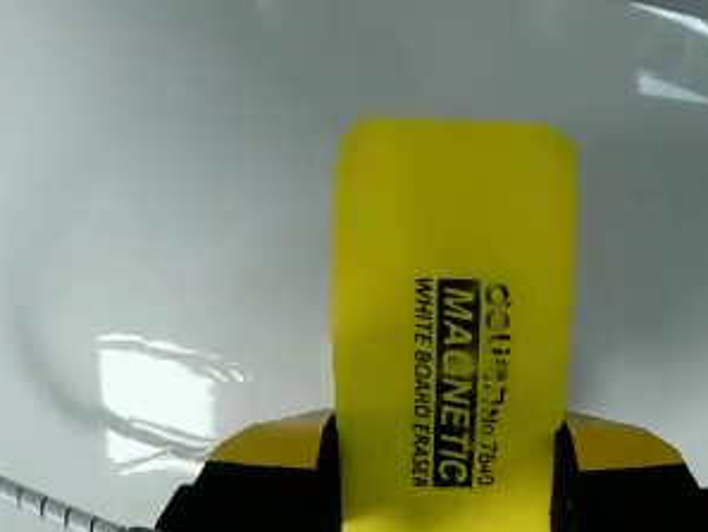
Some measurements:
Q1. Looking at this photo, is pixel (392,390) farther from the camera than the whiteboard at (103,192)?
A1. No.

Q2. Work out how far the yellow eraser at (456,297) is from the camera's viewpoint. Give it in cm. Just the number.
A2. 8.9

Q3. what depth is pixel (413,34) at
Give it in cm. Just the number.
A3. 16.3

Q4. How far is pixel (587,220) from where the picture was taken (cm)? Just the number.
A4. 15.8

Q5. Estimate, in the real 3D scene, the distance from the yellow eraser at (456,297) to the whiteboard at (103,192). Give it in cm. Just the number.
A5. 14.3

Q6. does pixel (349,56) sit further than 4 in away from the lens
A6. Yes.

